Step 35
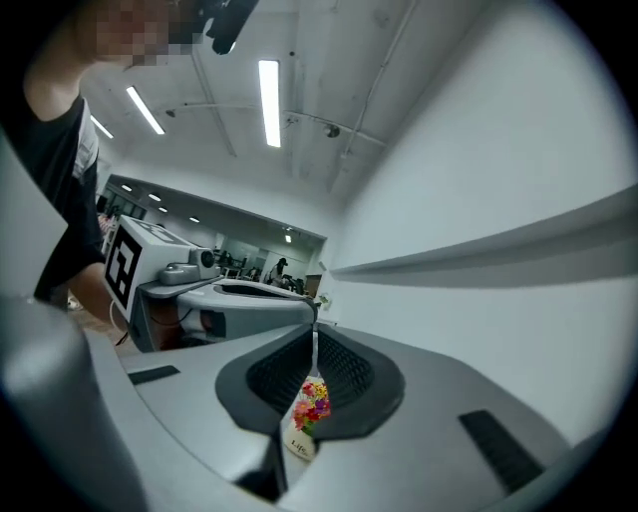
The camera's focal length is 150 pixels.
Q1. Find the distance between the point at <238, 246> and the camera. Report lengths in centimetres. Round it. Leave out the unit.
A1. 437

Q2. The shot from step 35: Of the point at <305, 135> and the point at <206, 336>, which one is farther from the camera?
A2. point at <305, 135>

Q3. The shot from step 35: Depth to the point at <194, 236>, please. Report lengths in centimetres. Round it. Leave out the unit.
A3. 416

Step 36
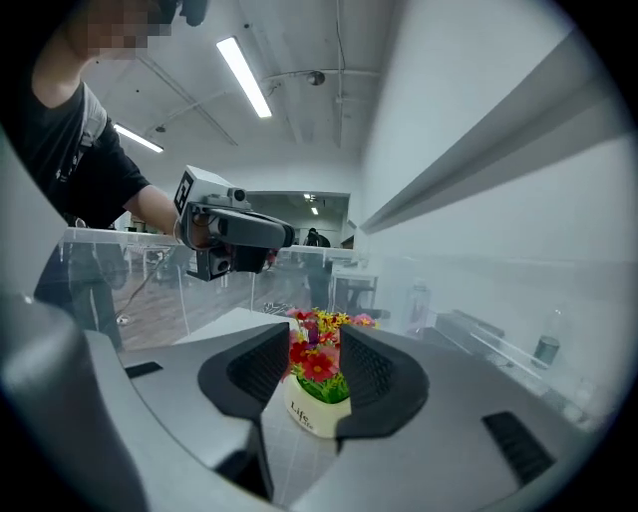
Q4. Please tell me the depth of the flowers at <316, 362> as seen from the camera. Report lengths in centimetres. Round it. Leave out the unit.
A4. 15

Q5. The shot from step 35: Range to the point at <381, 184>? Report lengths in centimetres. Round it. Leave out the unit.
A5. 154

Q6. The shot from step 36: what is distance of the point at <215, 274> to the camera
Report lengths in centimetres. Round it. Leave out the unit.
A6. 20

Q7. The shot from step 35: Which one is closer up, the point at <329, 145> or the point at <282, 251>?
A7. point at <329, 145>

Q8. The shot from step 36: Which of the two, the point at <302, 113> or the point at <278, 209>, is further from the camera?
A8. point at <278, 209>

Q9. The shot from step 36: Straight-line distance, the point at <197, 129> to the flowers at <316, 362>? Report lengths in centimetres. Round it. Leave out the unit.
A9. 444

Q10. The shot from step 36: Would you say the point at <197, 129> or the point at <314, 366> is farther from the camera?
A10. point at <197, 129>

